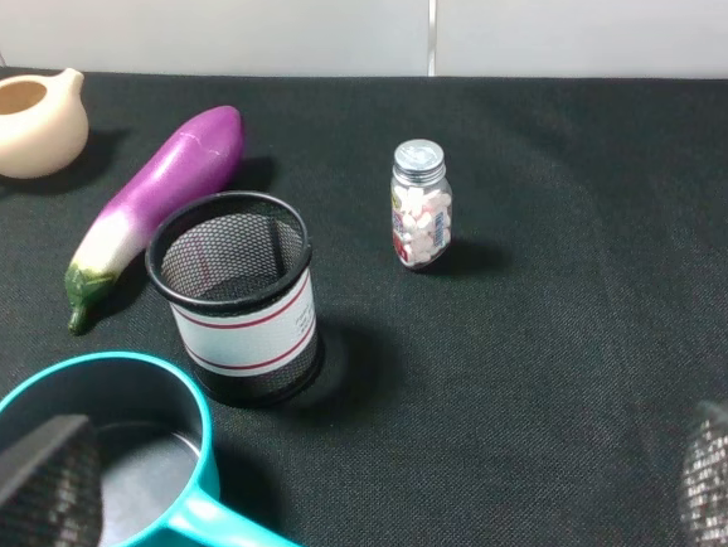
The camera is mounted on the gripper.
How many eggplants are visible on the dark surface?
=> There is one eggplant on the dark surface.
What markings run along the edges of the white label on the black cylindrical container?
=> Red stripes run along the upper and lower edges of the white label.
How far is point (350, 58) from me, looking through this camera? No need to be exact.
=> 28 inches
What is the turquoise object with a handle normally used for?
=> It is normally used for cooking or heating food.
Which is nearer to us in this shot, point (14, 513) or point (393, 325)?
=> point (14, 513)
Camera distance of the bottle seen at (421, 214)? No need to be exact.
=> 19 inches
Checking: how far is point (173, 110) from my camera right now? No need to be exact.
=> 26 inches
